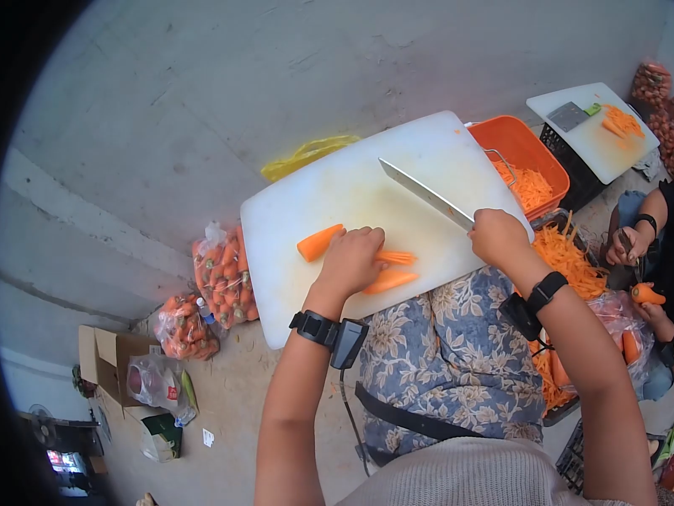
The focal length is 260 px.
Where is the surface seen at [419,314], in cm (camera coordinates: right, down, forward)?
(14.3, 11.0, 43.2)

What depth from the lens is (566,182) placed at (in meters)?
0.461

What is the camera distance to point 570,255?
1.540 feet

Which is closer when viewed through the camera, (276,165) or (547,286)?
(547,286)

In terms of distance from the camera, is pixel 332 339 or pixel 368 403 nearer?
pixel 332 339

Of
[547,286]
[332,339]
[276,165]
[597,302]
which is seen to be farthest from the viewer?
[276,165]

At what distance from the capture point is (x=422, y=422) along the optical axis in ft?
1.098

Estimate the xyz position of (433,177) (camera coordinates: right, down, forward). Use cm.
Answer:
(17.8, -14.8, 45.6)

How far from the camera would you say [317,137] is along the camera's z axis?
2.450ft

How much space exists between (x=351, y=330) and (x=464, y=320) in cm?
21.5

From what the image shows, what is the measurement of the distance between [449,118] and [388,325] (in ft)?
1.528

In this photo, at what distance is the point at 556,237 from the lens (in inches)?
20.42

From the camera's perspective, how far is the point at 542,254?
53.3cm

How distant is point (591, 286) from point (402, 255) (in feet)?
1.706

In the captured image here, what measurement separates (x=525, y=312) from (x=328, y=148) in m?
0.665

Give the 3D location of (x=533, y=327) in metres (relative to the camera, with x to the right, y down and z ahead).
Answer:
(0.249, 0.095, 0.252)

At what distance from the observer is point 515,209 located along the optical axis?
0.386 meters

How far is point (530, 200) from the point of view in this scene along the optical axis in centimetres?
58.2

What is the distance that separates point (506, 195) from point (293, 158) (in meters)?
0.599

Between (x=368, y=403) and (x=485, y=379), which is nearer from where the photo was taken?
(x=485, y=379)

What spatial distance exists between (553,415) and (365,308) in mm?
561

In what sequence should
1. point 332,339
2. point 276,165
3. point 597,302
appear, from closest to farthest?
point 332,339 < point 597,302 < point 276,165

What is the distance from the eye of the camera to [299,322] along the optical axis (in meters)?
0.336
